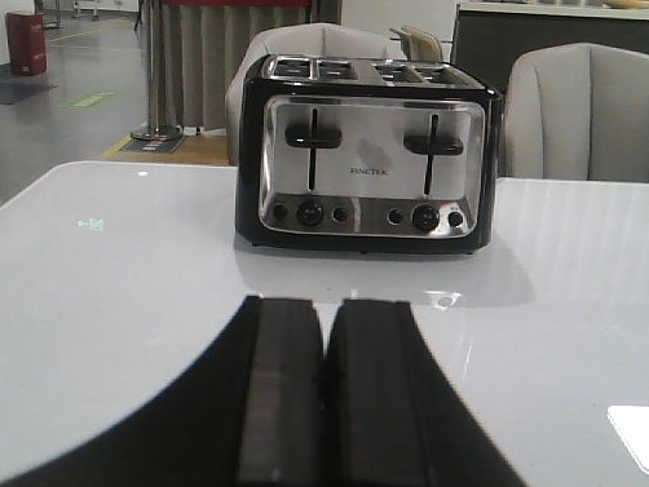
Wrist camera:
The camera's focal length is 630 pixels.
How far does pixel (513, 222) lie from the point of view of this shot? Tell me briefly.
Estimated at 30.5 inches.
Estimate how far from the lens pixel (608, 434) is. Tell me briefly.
About 16.4 inches from the camera.
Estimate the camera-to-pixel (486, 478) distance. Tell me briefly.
Pixel (486, 478) sits about 2.9 inches away.
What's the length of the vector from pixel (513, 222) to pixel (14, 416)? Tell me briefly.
Roughly 22.7 inches.
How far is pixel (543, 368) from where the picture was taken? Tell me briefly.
Approximately 19.0 inches.
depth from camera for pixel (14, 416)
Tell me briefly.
16.0 inches from the camera.
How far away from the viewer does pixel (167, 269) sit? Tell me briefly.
Estimated at 23.9 inches.
